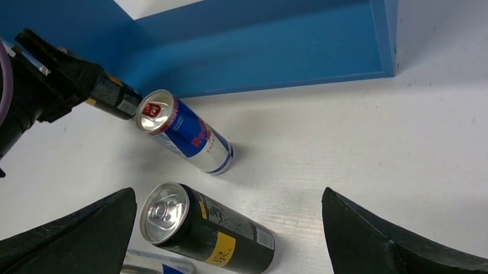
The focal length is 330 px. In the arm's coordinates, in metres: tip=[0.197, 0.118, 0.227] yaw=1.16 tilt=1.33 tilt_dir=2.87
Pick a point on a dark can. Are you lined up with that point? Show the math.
Dark can: at (185, 223)
Spot straight below the gripper: (339, 255)
Error right in the image ≈ -0.077 m
Error up in the image ≈ 0.010 m
Image right, in the arm's axes = (cos(yaw), sin(yaw)) = (cos(1.16), sin(1.16)) = (0.399, 0.917)
Image up, in the arm's axes = (-sin(yaw), cos(yaw)) = (-0.917, 0.399)
Move = error right * image right + error up * image up = -0.077 * (0.399, 0.917) + 0.010 * (-0.917, 0.399) = (-0.040, -0.067) m
Target = tip + move = (0.197, 0.118) + (-0.040, -0.067) = (0.157, 0.051) m
Length of the move = sqrt((-0.040)^2 + (-0.067)^2) = 0.078 m
Lined up (within 0.02 m)? 0.078 >= 0.02, so no
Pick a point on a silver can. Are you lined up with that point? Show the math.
Silver can: at (162, 117)
Spot straight below the gripper: (339, 255)
Error right in the image ≈ -0.132 m
Error up in the image ≈ 0.129 m
Image right, in the arm's axes = (cos(yaw), sin(yaw)) = (cos(1.16), sin(1.16)) = (0.399, 0.917)
Image up, in the arm's axes = (-sin(yaw), cos(yaw)) = (-0.917, 0.399)
Move = error right * image right + error up * image up = -0.132 * (0.399, 0.917) + 0.129 * (-0.917, 0.399) = (-0.171, -0.070) m
Target = tip + move = (0.197, 0.118) + (-0.171, -0.070) = (0.026, 0.048) m
Length of the move = sqrt((-0.171)^2 + (-0.070)^2) = 0.185 m
Lined up (within 0.02 m)? 0.185 >= 0.02, so no
